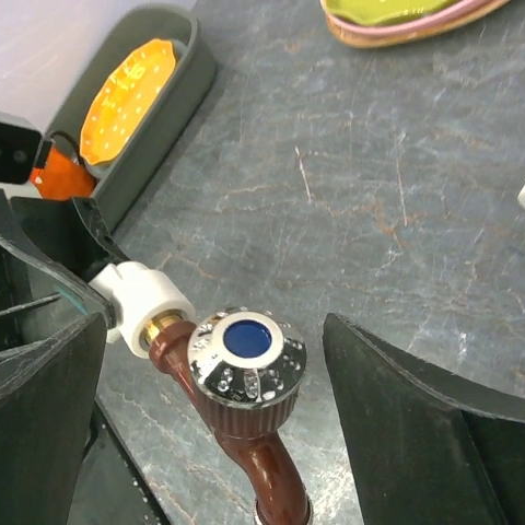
Horizontally, is the gripper on the left of the white plastic elbow fitting at (142, 294)?
no

From the camera's view, to reach the white plastic elbow fitting at (142, 294), which way must the reddish-brown faucet at (245, 401) travel horizontally?
left

The white plastic elbow fitting at (142, 294) remains still. In the picture, must the reddish-brown faucet at (245, 401) travel down or up to get to it?
up

If someone dragged the white plastic elbow fitting at (142, 294) to the reddish-brown faucet at (245, 401), would that drag bring the object closer to the camera or farther from it?
closer

